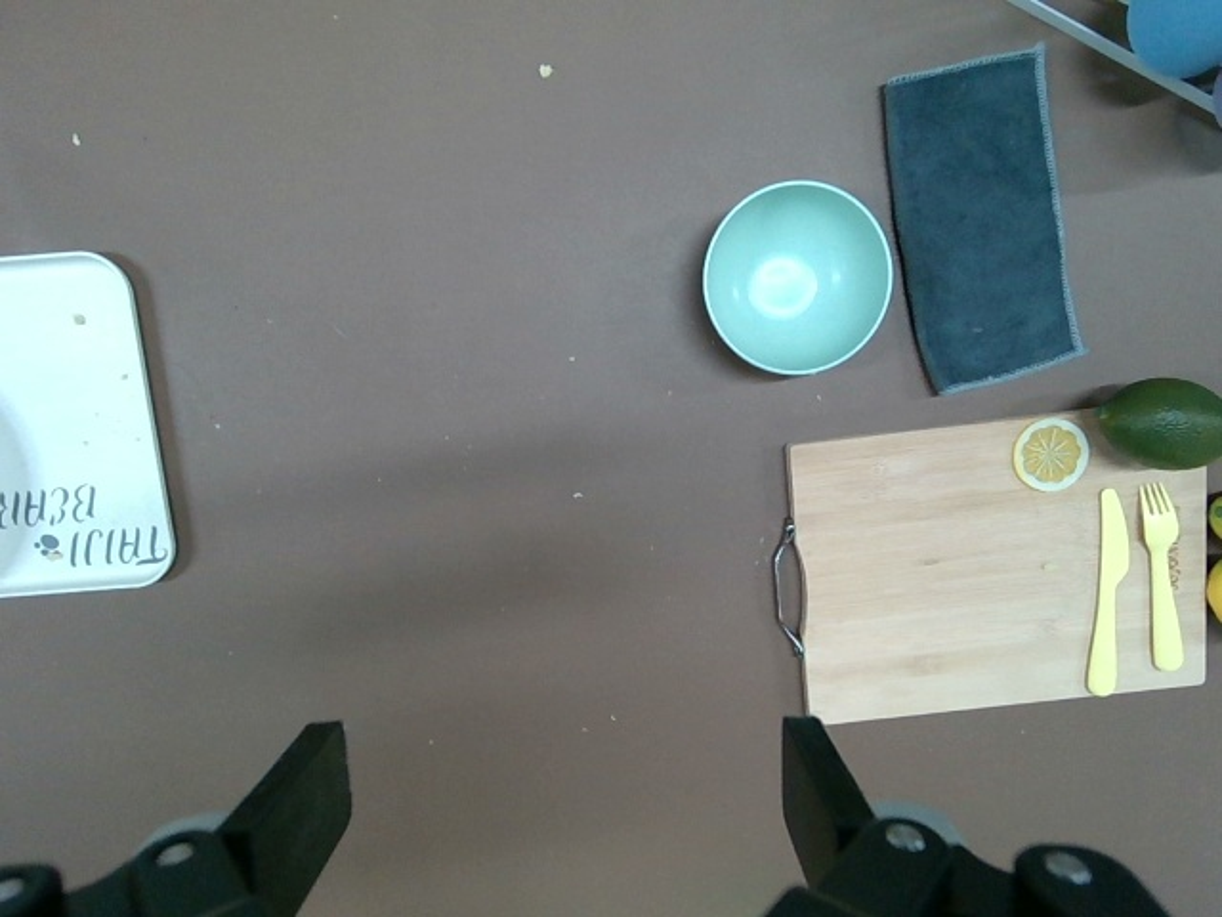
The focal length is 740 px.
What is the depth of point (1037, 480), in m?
0.58
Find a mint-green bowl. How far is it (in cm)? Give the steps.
Position in the image: (800, 277)
Edges: (729, 345), (865, 209)
Apparent size = sqrt((865 - 729)^2 + (345 - 209)^2) = 192 px
Physical size: about 13.4 cm
Depth = focal length * physical size / apparent size = 740 * 13.4 / 192 = 51.6 cm
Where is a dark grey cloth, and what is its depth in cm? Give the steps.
Position in the image: (984, 218)
Edges: (959, 64), (1000, 381)
Apparent size = sqrt((1000 - 959)^2 + (381 - 64)^2) = 320 px
Physical size: about 23.7 cm
Depth = focal length * physical size / apparent size = 740 * 23.7 / 320 = 54.8 cm
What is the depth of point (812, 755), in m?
0.13
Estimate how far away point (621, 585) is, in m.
0.60
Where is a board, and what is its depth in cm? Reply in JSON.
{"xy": [955, 575], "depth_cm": 59.4}
